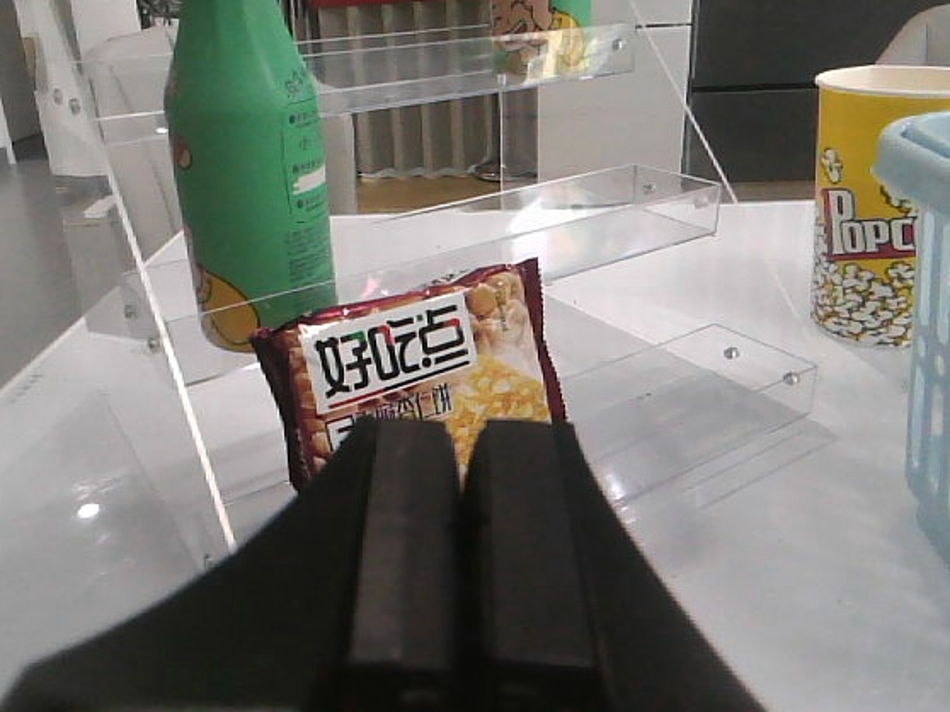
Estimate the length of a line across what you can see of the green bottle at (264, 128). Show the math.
Real size ≈ 6.5 cm
Edge pixels: (169, 144), (320, 119)
Apparent size = √((320 − 169)² + (144 − 119)²) = 153 px
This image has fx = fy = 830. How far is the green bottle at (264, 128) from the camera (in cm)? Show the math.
Depth = focal length × real size / apparent size = 830 × 6.5 / 153 = 35.3 cm
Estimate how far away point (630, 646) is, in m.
0.073
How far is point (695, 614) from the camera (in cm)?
35.8
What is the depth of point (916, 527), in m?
0.404
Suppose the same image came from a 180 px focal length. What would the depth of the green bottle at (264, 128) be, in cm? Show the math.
Depth = focal length × real size / apparent size = 180 × 6.5 / 153 = 7.6 cm
